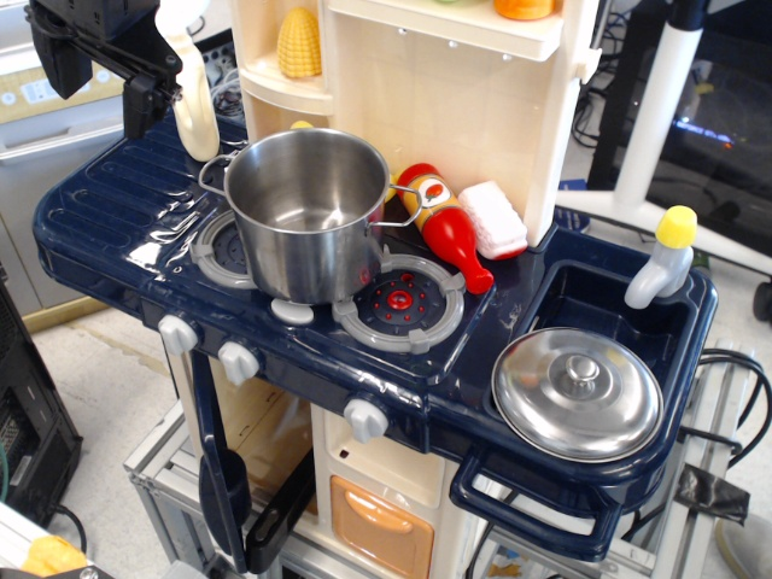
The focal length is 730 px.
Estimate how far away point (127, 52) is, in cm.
38.8
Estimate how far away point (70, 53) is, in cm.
43.0
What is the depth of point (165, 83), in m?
0.400
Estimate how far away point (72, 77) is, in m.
0.445
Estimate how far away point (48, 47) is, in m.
0.410
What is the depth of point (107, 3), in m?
0.368
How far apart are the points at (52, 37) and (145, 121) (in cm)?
6.5
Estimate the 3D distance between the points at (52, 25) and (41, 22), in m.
0.006
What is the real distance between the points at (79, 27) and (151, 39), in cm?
3.7
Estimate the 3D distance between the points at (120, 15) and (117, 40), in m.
0.014
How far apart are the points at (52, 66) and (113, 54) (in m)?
0.044
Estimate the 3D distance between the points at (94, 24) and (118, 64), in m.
0.029
